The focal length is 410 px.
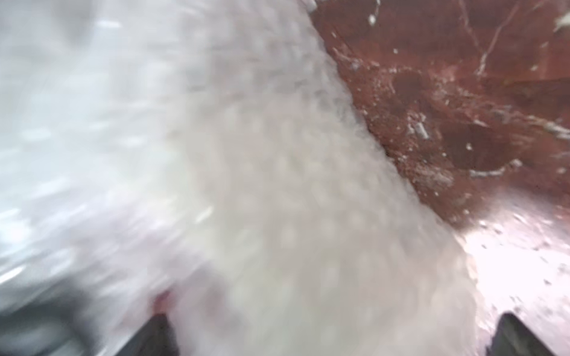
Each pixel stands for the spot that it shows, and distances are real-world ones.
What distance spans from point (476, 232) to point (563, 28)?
0.217 feet

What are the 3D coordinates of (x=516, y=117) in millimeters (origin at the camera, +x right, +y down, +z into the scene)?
(71, -17, 117)

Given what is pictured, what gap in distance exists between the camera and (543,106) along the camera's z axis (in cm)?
11.3

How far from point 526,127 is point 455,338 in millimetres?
74

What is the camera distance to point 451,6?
0.381ft

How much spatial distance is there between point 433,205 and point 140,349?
96mm

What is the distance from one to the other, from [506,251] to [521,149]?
0.108 ft

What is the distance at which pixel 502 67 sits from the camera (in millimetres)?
115

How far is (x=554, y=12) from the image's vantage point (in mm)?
103

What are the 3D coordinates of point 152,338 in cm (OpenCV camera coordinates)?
(-2.7, 3.0, 9.6)

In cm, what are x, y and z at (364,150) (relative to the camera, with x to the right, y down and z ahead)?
(2.9, -1.0, 14.4)

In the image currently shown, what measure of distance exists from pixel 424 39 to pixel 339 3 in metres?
0.032

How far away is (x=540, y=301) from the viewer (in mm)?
132

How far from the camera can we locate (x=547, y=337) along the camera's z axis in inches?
5.30

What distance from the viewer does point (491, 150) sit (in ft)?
0.407

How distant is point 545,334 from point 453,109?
75mm

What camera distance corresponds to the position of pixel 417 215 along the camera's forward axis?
0.142 m

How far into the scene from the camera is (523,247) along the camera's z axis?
0.423 feet
